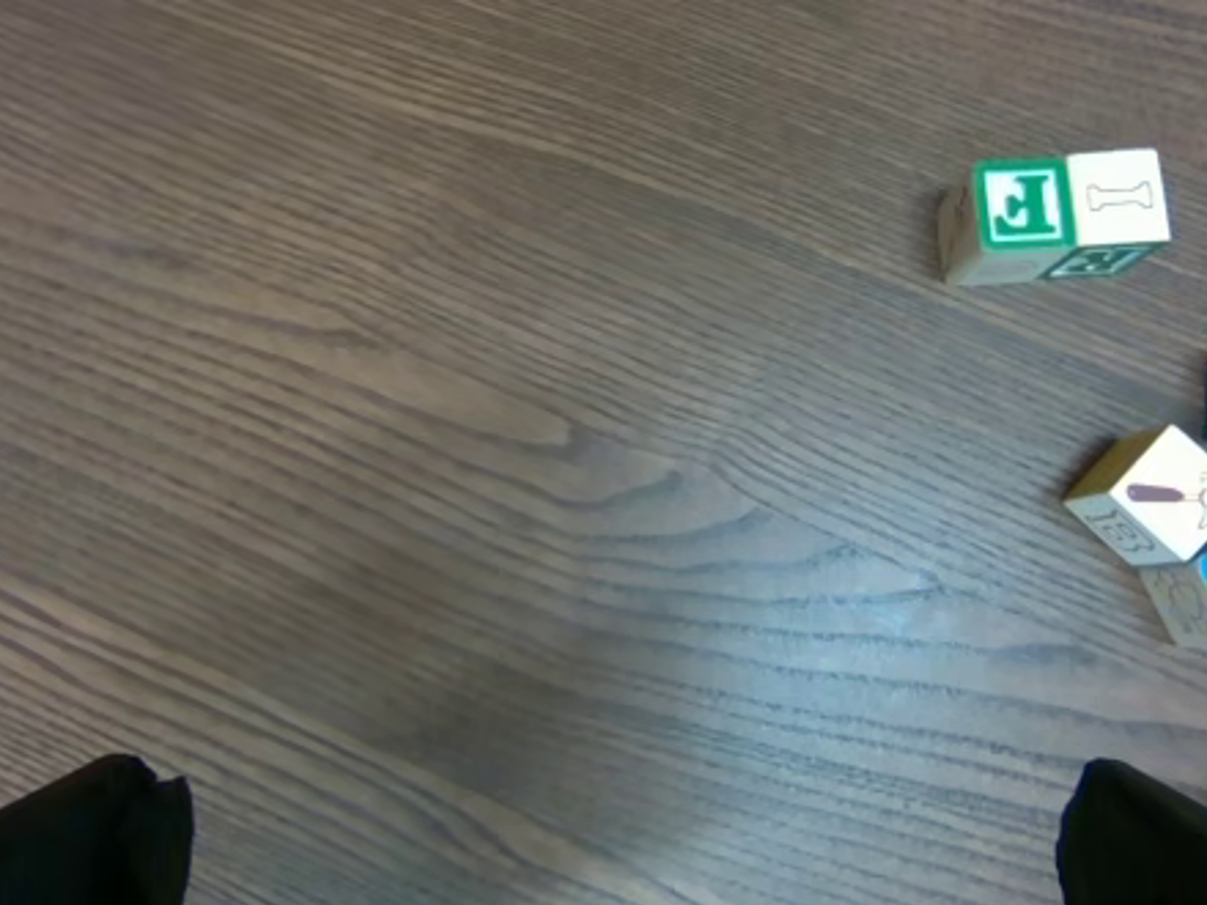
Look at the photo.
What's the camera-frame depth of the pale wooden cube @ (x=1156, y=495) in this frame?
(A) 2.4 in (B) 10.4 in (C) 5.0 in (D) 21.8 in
(B) 10.4 in
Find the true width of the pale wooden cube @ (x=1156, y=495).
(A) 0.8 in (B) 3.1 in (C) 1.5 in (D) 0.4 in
(C) 1.5 in
